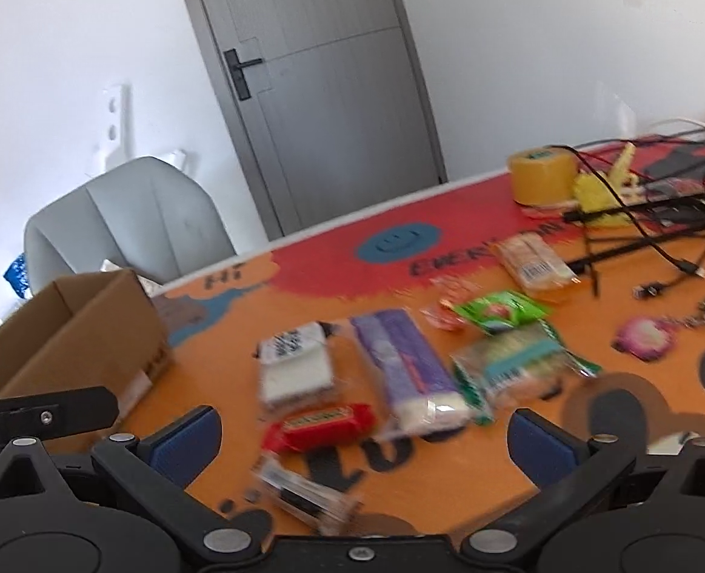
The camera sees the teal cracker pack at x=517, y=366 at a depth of 10 inches.
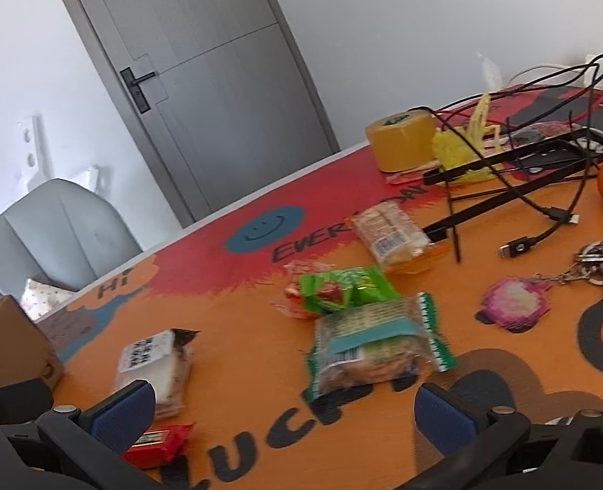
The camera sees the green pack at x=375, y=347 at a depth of 8 inches.
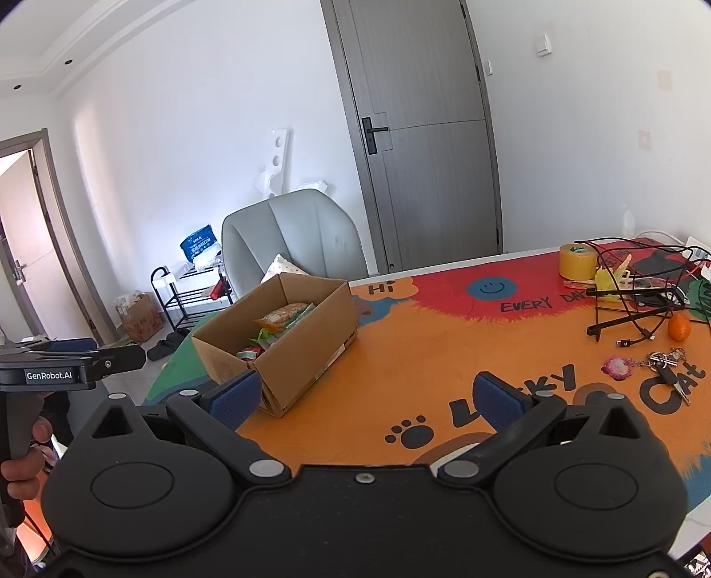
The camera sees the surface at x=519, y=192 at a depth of 65 inches.
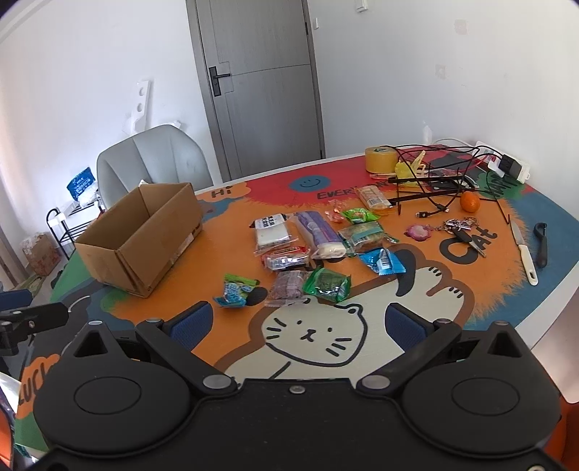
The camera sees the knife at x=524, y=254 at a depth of 13 inches.
